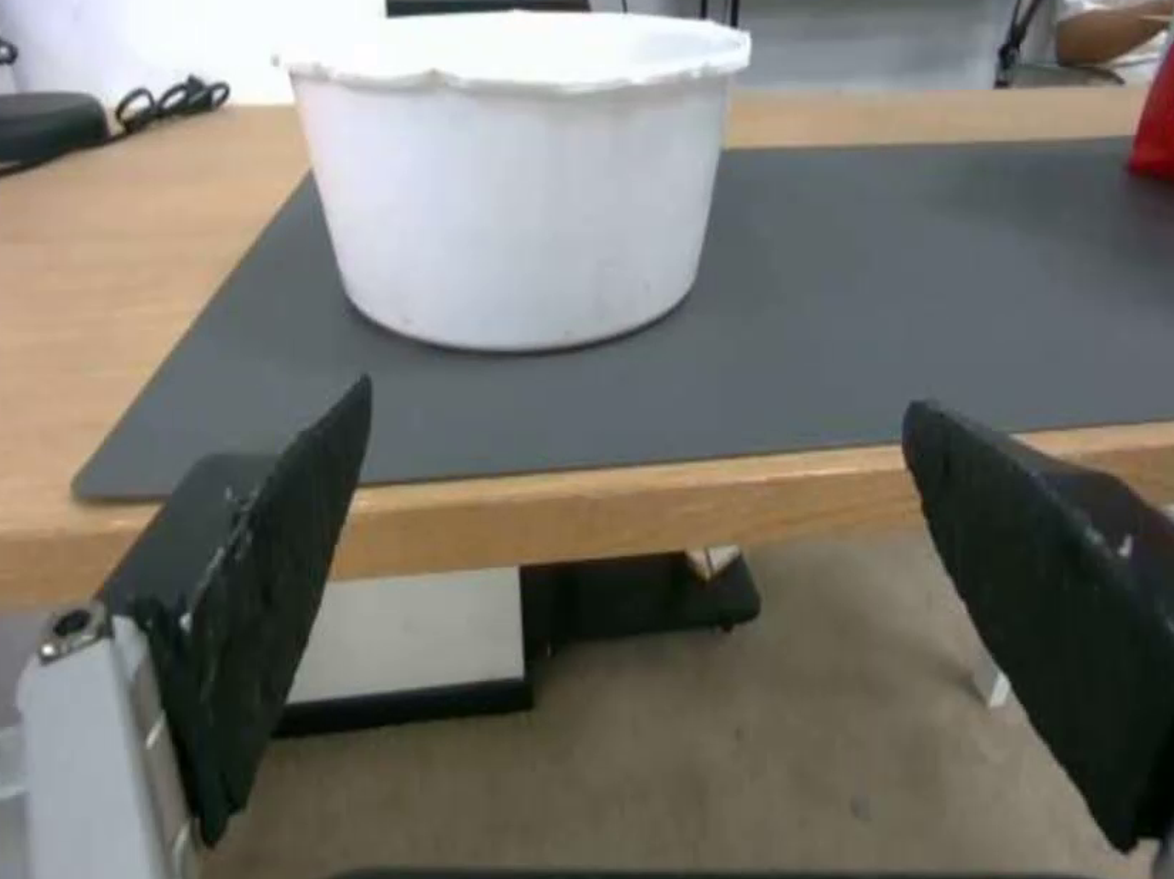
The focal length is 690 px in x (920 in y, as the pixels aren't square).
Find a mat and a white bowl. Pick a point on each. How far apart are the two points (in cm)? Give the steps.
Mat: pixel (895, 276), depth ≈ 40.9 cm
White bowl: pixel (518, 178), depth ≈ 28.5 cm
Gap in the image plane ≈ 21.3 cm
Depth gap = 40.9 − 28.5 = 12.4 cm
Total distance = √(gap in the image plane² + depth gap²) = √(21.3² + 12.4²) = 24.6 cm
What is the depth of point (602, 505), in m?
0.273
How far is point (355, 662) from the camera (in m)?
1.137
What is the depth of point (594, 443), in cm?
28.2
